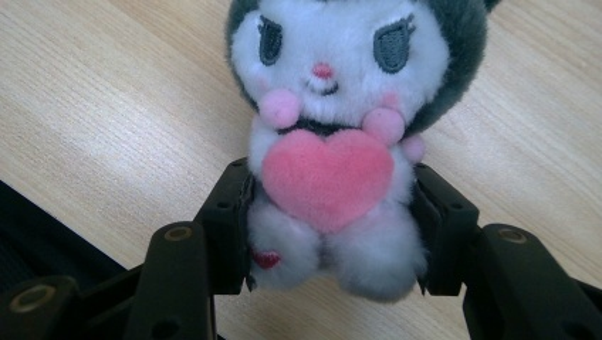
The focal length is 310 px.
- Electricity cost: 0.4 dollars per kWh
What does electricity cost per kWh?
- 0.4 dollars per kWh
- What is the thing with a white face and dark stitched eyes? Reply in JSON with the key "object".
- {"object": "plush toy"}
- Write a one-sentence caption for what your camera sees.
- A fuzzy plush toy with a pink heart on its front sits between two black gripper fingers above a wooden surface.
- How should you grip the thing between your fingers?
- Lightly, around its body, without crushing it.
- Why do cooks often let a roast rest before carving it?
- Resting helps the meat hold on to its juices when it is cut.
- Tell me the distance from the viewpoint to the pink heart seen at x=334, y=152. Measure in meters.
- roughly 0.062 meters
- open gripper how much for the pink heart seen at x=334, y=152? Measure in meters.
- roughly 0.027 meters
